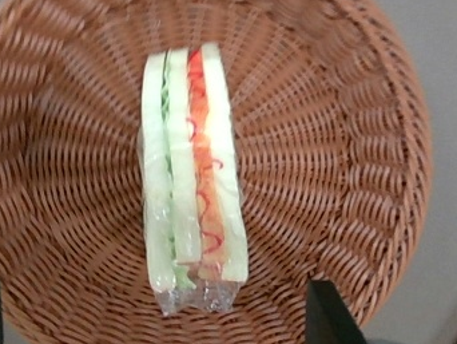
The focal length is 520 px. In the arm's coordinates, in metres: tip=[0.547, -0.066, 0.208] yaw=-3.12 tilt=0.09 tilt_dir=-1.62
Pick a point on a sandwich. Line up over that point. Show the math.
Sandwich: pixel (189, 184)
Going straight down, the gripper lands at: (169, 215)
Offset right in the image ≈ 0.010 m
Offset up in the image ≈ 0.014 m
Image right, in the arm's axes = (cos(yaw), sin(yaw)) = (cos(-3.12), sin(-3.12)) = (-1.000, -0.022)
Image up, in the arm's axes = (-sin(yaw), cos(yaw)) = (0.022, -1.000)
Move = offset right * image right + offset up * image up = 0.010 * (-1.000, -0.022) + 0.014 * (0.022, -1.000) = (-0.010, -0.014) m
New position = tip + move = (0.547, -0.066) + (-0.010, -0.014) = (0.537, -0.080) m
Length of the move = sqrt((-0.010)^2 + (-0.014)^2) = 0.017 m
Lined up before moving (within 0.02 m)? 0.017 < 0.02, so yes
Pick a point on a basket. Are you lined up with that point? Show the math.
Basket: pixel (32, 62)
Going straight down, the gripper lands at: (169, 215)
Offset right in the image ≈ -0.089 m
Offset up in the image ≈ 0.078 m
Image right, in the arm's axes = (cos(yaw), sin(yaw)) = (cos(-3.12), sin(-3.12)) = (-1.000, -0.022)
Image up, in the arm's axes = (-sin(yaw), cos(yaw)) = (0.022, -1.000)
Move = offset right * image right + offset up * image up = -0.089 * (-1.000, -0.022) + 0.078 * (0.022, -1.000) = (0.091, -0.076) m
New position = tip + move = (0.547, -0.066) + (0.091, -0.076) = (0.638, -0.142) m
Length of the move = sqrt(0.091^2 + (-0.076)^2) = 0.119 m
Lined up (within 0.02 m)? 0.119 >= 0.02, so no
